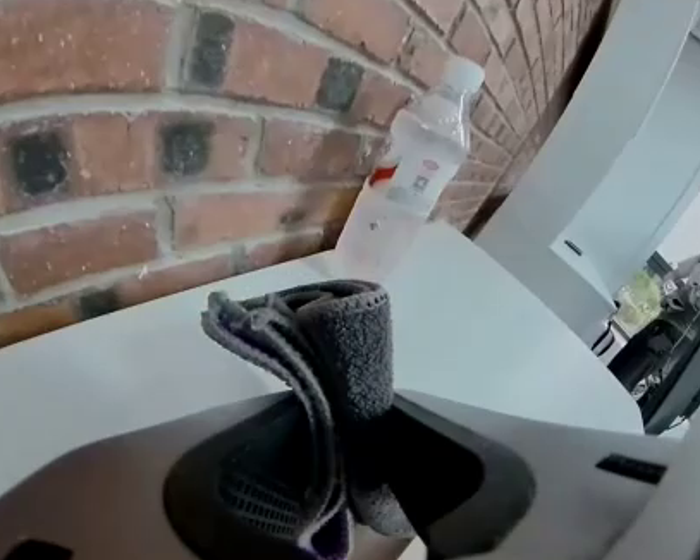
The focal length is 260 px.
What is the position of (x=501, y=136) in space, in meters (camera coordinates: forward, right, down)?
(0.556, 0.391, -0.364)

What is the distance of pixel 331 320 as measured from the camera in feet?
0.248

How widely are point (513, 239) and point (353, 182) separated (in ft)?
2.928

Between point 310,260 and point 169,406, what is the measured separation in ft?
0.629

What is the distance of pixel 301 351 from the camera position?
7.8 centimetres

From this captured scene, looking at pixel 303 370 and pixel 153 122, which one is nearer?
pixel 303 370

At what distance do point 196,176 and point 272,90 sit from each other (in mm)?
77

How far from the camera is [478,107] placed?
0.361 meters

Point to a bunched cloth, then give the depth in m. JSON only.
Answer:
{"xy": [334, 358], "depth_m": 0.077}

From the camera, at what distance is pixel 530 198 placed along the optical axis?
82.4 cm

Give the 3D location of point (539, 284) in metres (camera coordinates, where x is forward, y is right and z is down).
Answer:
(0.892, 0.740, 0.025)

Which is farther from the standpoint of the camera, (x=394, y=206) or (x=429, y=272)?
(x=429, y=272)

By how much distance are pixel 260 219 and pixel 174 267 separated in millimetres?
84

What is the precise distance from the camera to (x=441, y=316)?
302 mm

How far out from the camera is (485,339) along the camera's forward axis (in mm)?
306

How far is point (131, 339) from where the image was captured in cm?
14.8

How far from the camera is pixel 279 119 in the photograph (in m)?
0.163

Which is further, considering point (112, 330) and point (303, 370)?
point (112, 330)
